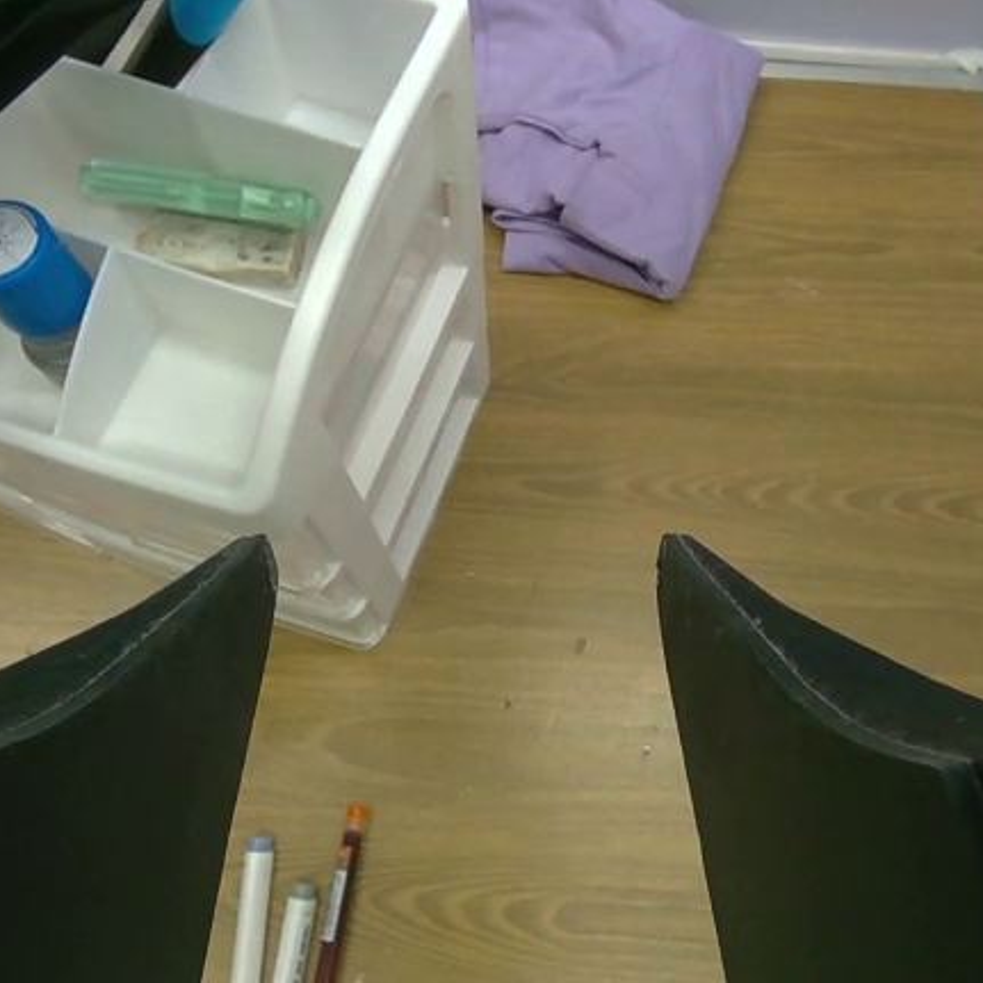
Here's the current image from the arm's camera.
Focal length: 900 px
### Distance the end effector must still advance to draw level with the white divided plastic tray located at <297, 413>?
8.4 centimeters

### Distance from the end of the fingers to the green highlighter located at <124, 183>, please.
21.1 centimeters

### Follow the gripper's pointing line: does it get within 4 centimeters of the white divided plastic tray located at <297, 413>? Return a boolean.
false

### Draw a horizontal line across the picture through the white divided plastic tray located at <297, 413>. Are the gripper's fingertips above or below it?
below

